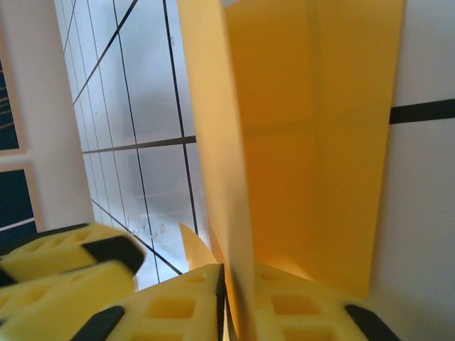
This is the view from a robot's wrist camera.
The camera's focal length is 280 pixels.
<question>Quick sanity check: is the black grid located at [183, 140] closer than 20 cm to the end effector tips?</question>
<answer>Yes</answer>
